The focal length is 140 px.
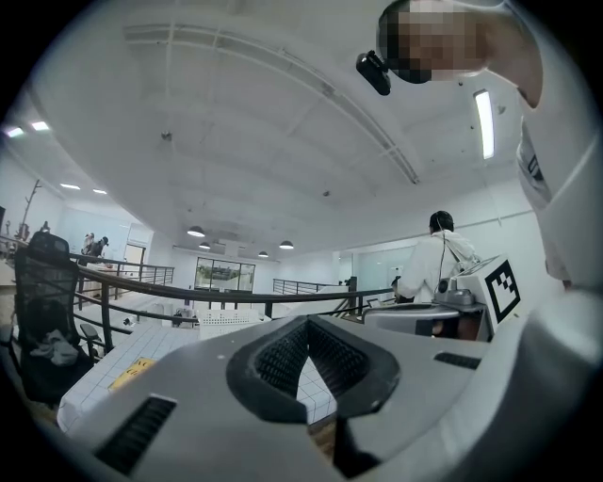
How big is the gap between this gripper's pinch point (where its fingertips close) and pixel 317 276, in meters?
5.52

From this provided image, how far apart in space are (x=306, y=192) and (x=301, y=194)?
0.17 metres

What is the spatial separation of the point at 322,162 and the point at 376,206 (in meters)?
1.90

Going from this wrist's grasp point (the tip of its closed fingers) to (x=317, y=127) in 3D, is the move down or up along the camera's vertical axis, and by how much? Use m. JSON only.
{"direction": "up", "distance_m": 2.033}

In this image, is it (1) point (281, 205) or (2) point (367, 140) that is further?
(1) point (281, 205)

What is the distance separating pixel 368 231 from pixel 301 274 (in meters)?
3.46

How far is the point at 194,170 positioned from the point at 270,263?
512.7cm

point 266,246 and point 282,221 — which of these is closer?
point 282,221

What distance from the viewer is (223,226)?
6.09 m

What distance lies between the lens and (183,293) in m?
0.83

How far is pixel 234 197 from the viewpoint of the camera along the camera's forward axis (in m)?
4.26

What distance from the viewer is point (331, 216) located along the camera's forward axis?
16.219 feet

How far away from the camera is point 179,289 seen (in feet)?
2.72

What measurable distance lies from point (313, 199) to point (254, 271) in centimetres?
456.4

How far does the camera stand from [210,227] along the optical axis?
20.253 feet

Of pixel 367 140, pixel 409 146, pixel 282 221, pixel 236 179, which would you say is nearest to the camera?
pixel 409 146

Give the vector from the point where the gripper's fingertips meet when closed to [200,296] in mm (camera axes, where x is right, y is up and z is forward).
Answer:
(-764, -350, 783)

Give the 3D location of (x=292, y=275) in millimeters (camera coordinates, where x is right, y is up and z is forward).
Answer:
(-421, -1524, 6393)

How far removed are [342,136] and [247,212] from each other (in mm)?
4151

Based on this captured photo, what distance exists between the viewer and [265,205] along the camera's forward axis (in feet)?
15.62

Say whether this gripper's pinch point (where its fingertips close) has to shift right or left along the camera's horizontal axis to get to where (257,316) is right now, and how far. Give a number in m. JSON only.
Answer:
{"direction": "left", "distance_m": 0.294}

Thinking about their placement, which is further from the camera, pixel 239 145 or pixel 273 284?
pixel 273 284

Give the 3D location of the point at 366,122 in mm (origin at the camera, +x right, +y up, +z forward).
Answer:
(993, 1823, 1681)

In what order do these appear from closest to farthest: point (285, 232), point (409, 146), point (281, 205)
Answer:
point (409, 146) < point (281, 205) < point (285, 232)

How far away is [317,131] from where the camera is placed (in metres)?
2.14

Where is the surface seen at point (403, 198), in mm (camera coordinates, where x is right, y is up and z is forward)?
(2479, 1073, 2956)

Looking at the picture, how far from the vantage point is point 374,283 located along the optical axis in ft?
15.97
